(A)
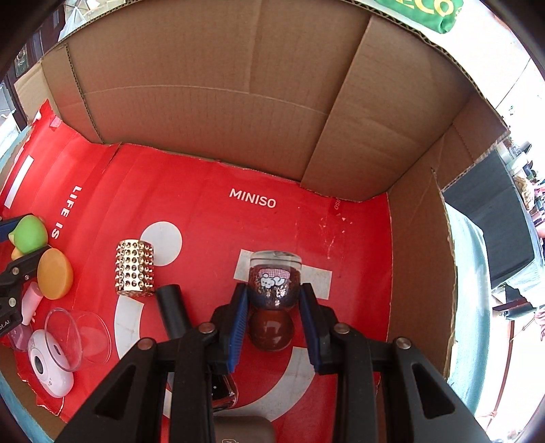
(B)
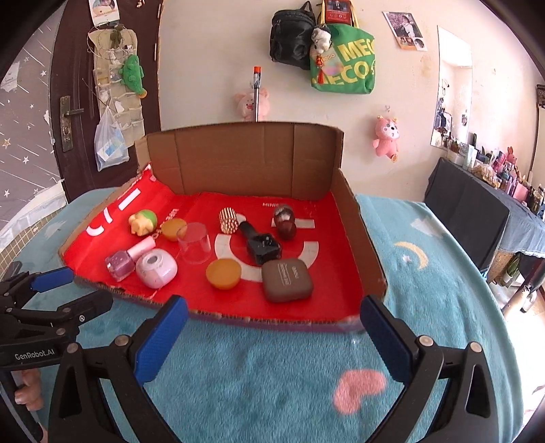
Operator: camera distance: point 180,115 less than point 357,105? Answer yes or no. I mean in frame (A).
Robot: no
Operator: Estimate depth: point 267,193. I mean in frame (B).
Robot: 14.7 inches
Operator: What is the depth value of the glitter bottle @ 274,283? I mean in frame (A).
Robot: 4.1 inches
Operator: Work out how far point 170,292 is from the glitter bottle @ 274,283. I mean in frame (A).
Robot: 2.3 inches
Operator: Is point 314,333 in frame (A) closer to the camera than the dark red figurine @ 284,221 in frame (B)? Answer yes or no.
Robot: yes
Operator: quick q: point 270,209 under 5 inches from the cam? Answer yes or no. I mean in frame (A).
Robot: no
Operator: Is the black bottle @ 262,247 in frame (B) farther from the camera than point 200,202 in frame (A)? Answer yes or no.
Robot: yes
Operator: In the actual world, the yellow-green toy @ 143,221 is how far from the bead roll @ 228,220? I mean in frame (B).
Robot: 5.1 inches
